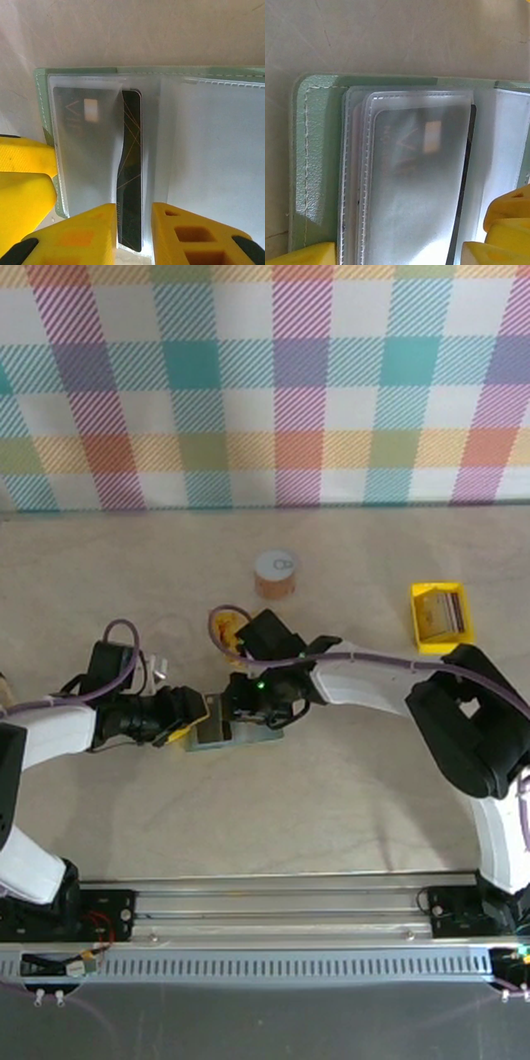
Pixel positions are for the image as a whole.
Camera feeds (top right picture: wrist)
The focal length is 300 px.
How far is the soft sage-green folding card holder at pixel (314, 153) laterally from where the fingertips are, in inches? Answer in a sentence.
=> To line the gripper up with the soft sage-green folding card holder at pixel (314, 153), it needs to move 0.9 inches left.
